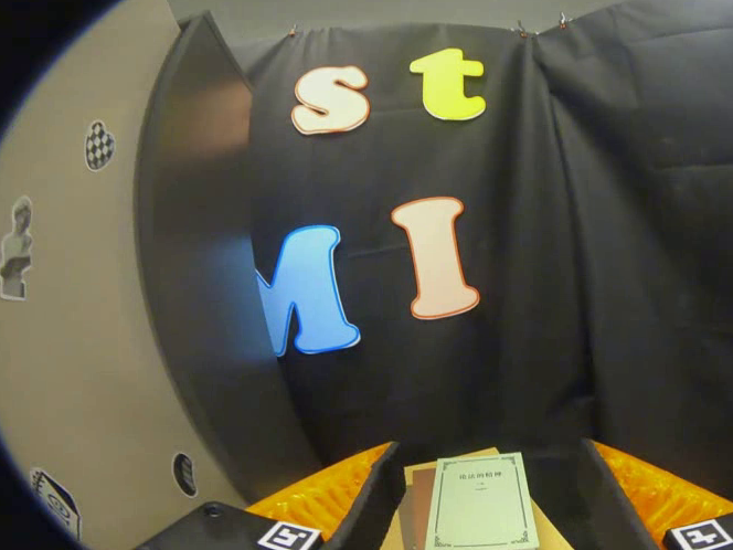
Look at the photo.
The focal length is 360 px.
How much distance separates the camera from the point at (x=219, y=405)?
(a) 224 mm
(b) 895 mm
(c) 564 mm
(d) 355 mm
(d)
what's the real distance the point at (x=219, y=405) to the point at (x=364, y=143)
(a) 1040 mm
(b) 716 mm
(c) 339 mm
(d) 492 mm
(b)
Tell me which of the point at (x=213, y=331) and the point at (x=347, y=344) sits nearer to the lens.
(a) the point at (x=347, y=344)
(b) the point at (x=213, y=331)
(b)
Checking: how far is the point at (x=432, y=90) from my camera right now?
(a) 457 mm
(b) 838 mm
(b)
What's the distance to the point at (x=637, y=448) from the camera position?
(a) 537 mm
(b) 929 mm
(a)
